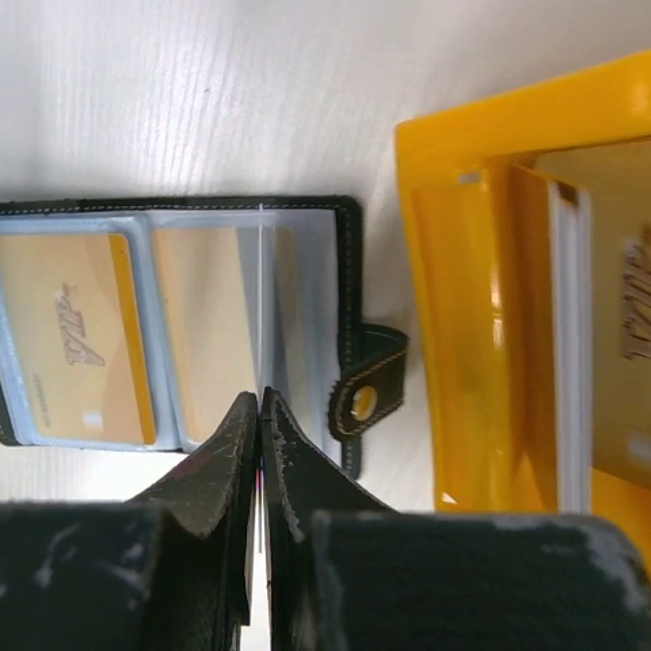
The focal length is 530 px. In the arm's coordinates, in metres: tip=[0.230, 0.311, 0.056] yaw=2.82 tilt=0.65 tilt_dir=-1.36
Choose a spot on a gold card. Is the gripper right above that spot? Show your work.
Gold card: pixel (68, 294)
Where the gripper would land: (293, 367)
Offset right in the image ≈ -0.086 m
Offset up in the image ≈ 0.016 m
Image right, in the arm's axes = (cos(yaw), sin(yaw)) = (cos(2.82), sin(2.82)) = (-0.949, 0.316)
Image up, in the arm's axes = (-sin(yaw), cos(yaw)) = (-0.316, -0.949)
Move = offset right × image right + offset up × image up = -0.086 × (-0.949, 0.316) + 0.016 × (-0.316, -0.949) = (0.077, -0.042) m
New position = tip + move = (0.230, 0.311) + (0.077, -0.042) = (0.307, 0.269) m
Distance to move = √(0.077² + (-0.042)²) = 0.088 m
Lined up (within 0.02 m)? 0.088 ≥ 0.02, so no
